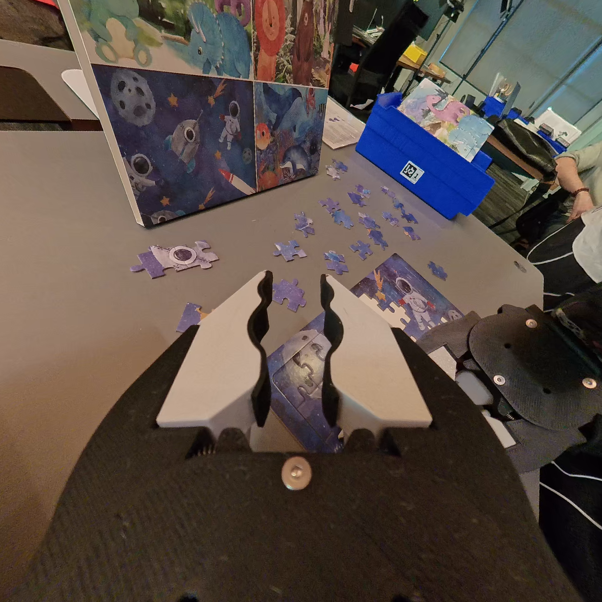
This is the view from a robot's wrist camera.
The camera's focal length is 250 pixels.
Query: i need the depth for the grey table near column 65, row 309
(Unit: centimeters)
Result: It's 17.1 cm away.
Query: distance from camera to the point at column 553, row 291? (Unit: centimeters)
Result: Roughly 91.9 cm from the viewpoint.
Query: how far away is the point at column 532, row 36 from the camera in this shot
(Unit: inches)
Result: It's roughly 170.9 in from the lens.
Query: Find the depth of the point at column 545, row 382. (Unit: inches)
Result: Close to 5.9 in.
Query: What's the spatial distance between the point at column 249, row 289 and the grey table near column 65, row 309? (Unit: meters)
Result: They're about 0.148 m apart.
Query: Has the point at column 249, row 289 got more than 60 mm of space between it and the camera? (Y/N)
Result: Y
